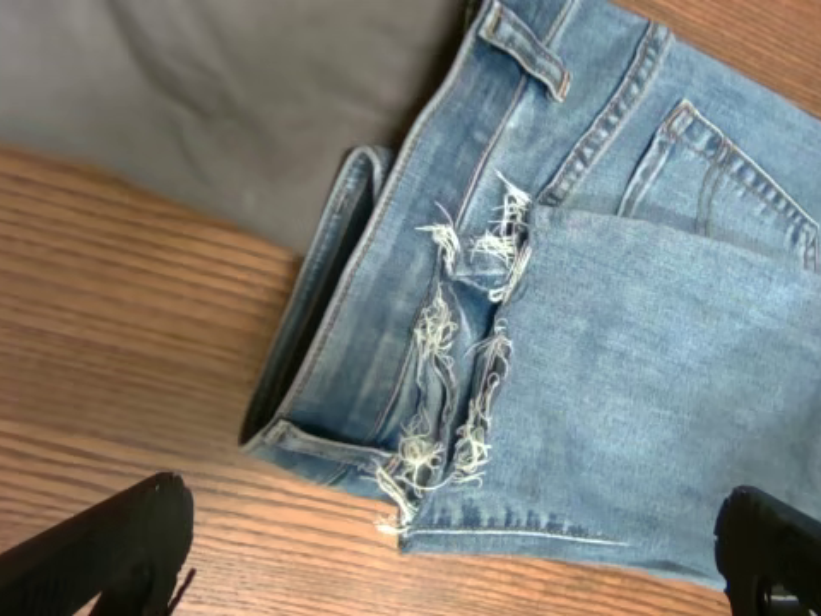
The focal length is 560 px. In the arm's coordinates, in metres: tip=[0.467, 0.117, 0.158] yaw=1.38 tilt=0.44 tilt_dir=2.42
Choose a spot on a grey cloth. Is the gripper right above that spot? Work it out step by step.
Grey cloth: pixel (214, 96)
Where the gripper would land: (382, 367)
Error right in the image ~ -0.064 m
Error up in the image ~ 0.106 m
Image right, in the arm's axes = (cos(yaw), sin(yaw)) = (cos(1.38), sin(1.38)) = (0.190, 0.982)
Image up, in the arm's axes = (-sin(yaw), cos(yaw)) = (-0.982, 0.190)
Move = error right * image right + error up * image up = -0.064 * (0.190, 0.982) + 0.106 * (-0.982, 0.190) = (-0.116, -0.043) m
Target = tip + move = (0.467, 0.117) + (-0.116, -0.043) = (0.351, 0.074) m
Length of the move = sqrt((-0.116)**2 + (-0.043)**2) = 0.124 m
Lined up (within 0.02 m)? 0.124 >= 0.02, so no
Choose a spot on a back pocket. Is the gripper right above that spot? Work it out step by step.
Back pocket: pixel (702, 190)
Where the gripper would land: (382, 367)
Error right in the image ~ 0.157 m
Error up in the image ~ 0.078 m
Image right, in the arm's axes = (cos(yaw), sin(yaw)) = (cos(1.38), sin(1.38)) = (0.190, 0.982)
Image up, in the arm's axes = (-sin(yaw), cos(yaw)) = (-0.982, 0.190)
Move = error right * image right + error up * image up = 0.157 * (0.190, 0.982) + 0.078 * (-0.982, 0.190) = (-0.047, 0.169) m
Target = tip + move = (0.467, 0.117) + (-0.047, 0.169) = (0.420, 0.286) m
Length of the move = sqrt((-0.047)**2 + 0.169**2) = 0.175 m
Lined up (within 0.02 m)? 0.175 >= 0.02, so no
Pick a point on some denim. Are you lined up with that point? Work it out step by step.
Denim: pixel (645, 307)
Where the gripper would land: (382, 367)
Error right in the image ~ 0.127 m
Error up in the image ~ 0.022 m
Image right, in the arm's axes = (cos(yaw), sin(yaw)) = (cos(1.38), sin(1.38)) = (0.190, 0.982)
Image up, in the arm's axes = (-sin(yaw), cos(yaw)) = (-0.982, 0.190)
Move = error right * image right + error up * image up = 0.127 * (0.190, 0.982) + 0.022 * (-0.982, 0.190) = (0.003, 0.129) m
Target = tip + move = (0.467, 0.117) + (0.003, 0.129) = (0.470, 0.246) m
Length of the move = sqrt(0.003**2 + 0.129**2) = 0.129 m
Lined up (within 0.02 m)? 0.129 >= 0.02, so no
